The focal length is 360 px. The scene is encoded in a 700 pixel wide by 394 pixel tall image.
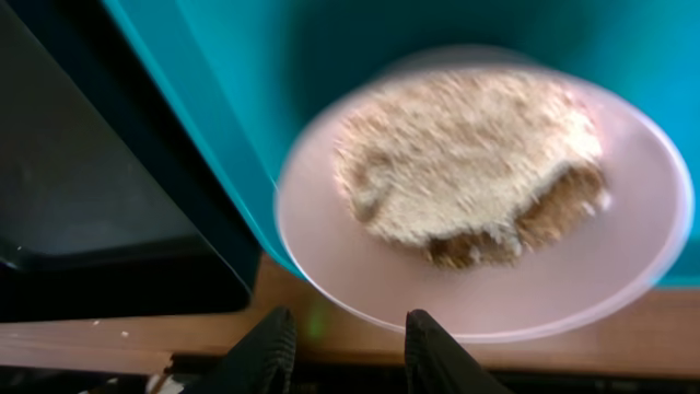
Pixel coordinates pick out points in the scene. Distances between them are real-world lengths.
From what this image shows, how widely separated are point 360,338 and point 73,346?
14.01 inches

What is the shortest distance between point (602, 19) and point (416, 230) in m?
0.095

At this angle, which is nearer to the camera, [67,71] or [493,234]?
[67,71]

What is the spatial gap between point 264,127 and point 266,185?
3.1 centimetres

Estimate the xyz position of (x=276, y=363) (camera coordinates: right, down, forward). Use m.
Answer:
(-0.016, 0.036, 0.076)

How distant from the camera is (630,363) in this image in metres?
0.231

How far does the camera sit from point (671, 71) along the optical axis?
11.3cm

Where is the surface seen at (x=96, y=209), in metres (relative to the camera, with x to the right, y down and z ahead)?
(-0.158, 0.007, 0.220)

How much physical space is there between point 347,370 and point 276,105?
0.831 ft

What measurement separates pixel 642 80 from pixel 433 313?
11.4cm

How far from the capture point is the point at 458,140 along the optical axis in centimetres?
12.1

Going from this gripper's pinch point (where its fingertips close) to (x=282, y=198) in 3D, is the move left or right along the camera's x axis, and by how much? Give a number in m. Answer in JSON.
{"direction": "left", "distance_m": 0.021}

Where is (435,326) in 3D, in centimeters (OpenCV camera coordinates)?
(1.9, 2.9, 8.1)

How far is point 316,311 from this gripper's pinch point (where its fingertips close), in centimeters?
17.2

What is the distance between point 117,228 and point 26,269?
13.1 cm

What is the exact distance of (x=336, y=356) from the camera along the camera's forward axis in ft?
0.987

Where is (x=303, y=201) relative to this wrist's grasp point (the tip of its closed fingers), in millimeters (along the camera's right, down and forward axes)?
(-16, -32, 34)

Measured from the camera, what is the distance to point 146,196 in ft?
0.664

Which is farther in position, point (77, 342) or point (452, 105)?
point (77, 342)

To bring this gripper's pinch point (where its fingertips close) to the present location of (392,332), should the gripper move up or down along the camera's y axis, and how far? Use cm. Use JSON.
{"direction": "down", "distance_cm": 6.4}

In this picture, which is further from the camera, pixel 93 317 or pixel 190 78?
pixel 93 317

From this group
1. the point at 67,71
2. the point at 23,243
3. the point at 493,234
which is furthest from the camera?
the point at 23,243

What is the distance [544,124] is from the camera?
0.110 m

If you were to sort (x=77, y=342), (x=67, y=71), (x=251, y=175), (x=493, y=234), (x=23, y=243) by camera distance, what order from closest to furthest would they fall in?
(x=67, y=71), (x=493, y=234), (x=251, y=175), (x=23, y=243), (x=77, y=342)

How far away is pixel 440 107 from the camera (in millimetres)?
119

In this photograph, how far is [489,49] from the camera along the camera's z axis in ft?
0.374

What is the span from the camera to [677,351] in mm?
214
